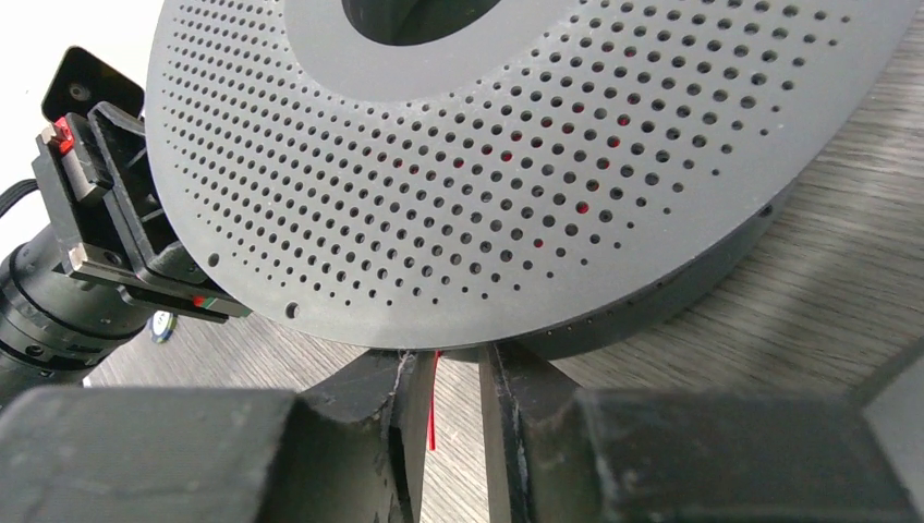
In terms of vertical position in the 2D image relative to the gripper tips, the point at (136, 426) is further down.
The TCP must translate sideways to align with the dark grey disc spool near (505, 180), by 1.1 cm to the right.
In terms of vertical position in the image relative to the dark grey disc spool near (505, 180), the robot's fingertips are further down.
